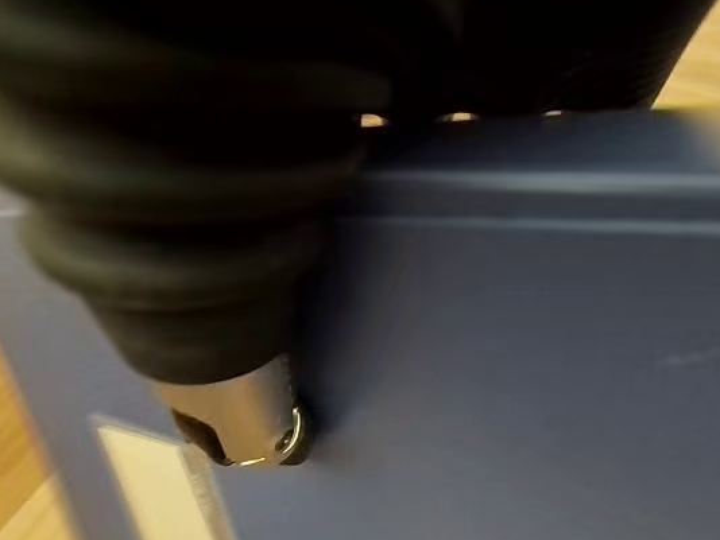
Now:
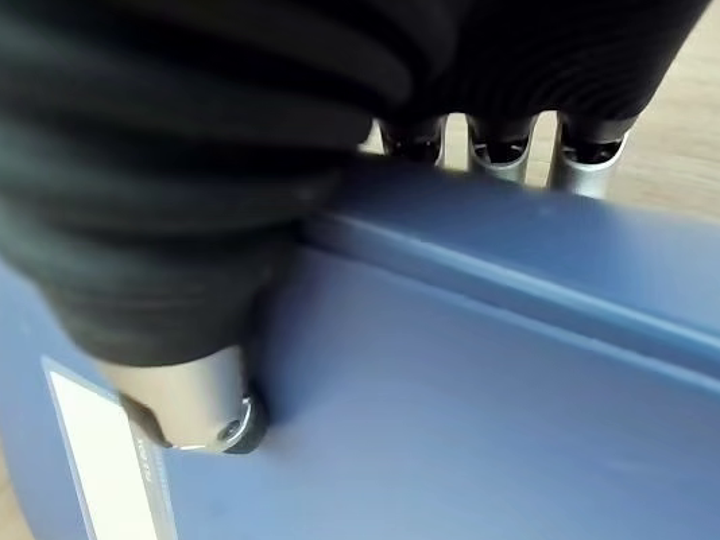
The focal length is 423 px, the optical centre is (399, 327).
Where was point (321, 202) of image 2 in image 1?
on the gripper
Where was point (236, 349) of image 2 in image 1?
on the gripper
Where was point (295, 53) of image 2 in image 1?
on the gripper
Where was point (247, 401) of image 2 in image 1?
on the gripper
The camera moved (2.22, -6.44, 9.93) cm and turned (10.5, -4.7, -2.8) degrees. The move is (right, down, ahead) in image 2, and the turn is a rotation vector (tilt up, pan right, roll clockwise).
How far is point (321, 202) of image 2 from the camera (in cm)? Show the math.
Same point in image 1: it moves with the camera, so can't triangulate
Depth by eye ≈ 7.4 cm
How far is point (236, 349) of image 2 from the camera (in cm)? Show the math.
Same point in image 1: it moves with the camera, so can't triangulate
Depth by eye ≈ 8.6 cm
